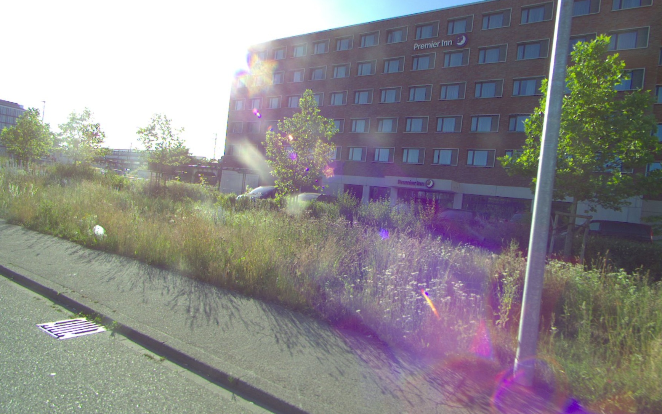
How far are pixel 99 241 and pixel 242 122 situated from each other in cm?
4551

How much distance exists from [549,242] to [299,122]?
13402 millimetres

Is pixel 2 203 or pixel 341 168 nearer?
pixel 2 203

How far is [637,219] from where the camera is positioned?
27.2 metres

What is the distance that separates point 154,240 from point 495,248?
9.44 m

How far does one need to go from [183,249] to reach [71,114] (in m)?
25.3

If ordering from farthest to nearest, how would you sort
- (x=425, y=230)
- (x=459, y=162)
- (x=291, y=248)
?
(x=459, y=162) → (x=425, y=230) → (x=291, y=248)

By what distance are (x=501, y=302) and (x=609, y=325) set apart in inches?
58.9

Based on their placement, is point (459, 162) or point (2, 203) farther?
point (459, 162)

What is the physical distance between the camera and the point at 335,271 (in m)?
6.04

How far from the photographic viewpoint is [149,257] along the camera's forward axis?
6815 mm

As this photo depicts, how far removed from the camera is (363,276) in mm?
6671

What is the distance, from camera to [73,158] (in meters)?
26.0

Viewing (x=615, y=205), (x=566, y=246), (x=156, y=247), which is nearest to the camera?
(x=156, y=247)

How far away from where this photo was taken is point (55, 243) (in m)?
7.79

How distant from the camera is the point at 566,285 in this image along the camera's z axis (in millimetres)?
6249

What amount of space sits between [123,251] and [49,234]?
9.05 feet

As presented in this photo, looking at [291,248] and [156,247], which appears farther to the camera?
[156,247]

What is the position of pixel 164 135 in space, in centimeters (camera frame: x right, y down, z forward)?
(-953, -395, 2183)

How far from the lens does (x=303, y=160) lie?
15.4 m

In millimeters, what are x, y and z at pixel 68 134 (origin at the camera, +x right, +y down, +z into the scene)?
(-18085, -4784, 26401)

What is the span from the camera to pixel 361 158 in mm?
40601

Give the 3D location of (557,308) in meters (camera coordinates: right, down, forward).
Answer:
(3.64, 1.58, 5.95)
